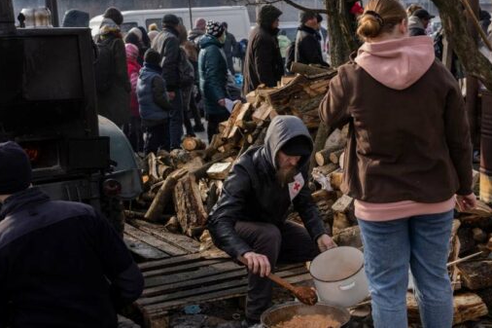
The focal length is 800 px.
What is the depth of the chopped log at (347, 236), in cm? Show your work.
Endpoints: (332, 237), (361, 237)
Actual span ≈ 20.8 cm
Span in the image = 361 - 332 = 29 px
Distance = focal length × actual span / span in the image = 800 × 20.8 / 29 = 573.8 cm
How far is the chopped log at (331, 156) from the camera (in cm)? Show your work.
Endpoints: (315, 155), (343, 151)
Actual span ≈ 26.0 cm
Span in the image = √((343 - 315)² + (155 - 151)²) = 28 px
Distance = focal length × actual span / span in the image = 800 × 26.0 / 28 = 742.9 cm
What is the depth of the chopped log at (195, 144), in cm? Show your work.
Endpoints: (181, 144), (206, 144)
Actual span ≈ 27.7 cm
Span in the image = 206 - 181 = 25 px
Distance = focal length × actual span / span in the image = 800 × 27.7 / 25 = 886.4 cm
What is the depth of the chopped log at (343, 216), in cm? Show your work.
Endpoints: (341, 195), (345, 228)
Actual span ≈ 26.5 cm
Span in the image = √((345 - 341)² + (228 - 195)²) = 33 px
Distance = focal length × actual span / span in the image = 800 × 26.5 / 33 = 642.4 cm
